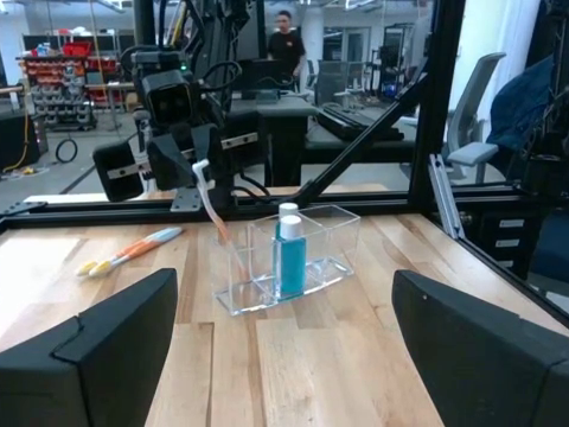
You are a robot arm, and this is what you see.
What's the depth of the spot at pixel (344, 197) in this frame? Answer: 72.2 centimetres
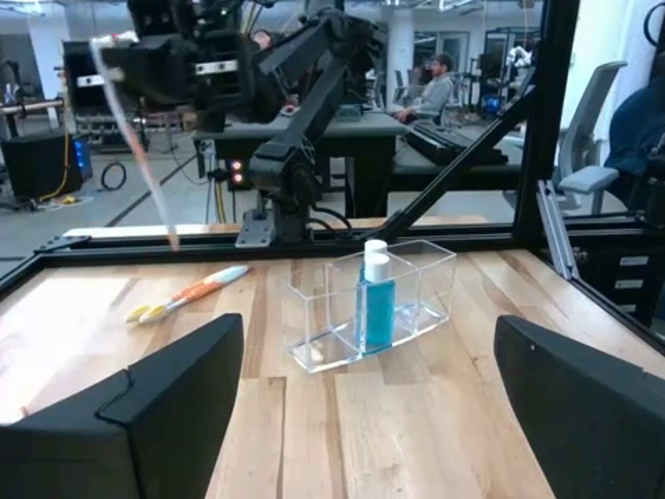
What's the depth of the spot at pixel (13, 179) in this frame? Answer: 354.4 centimetres
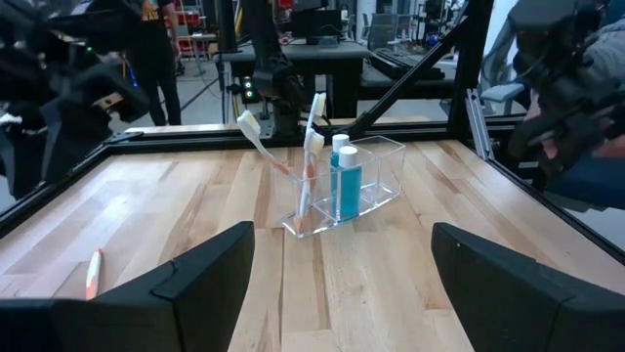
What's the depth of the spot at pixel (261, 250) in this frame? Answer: 36.5 centimetres
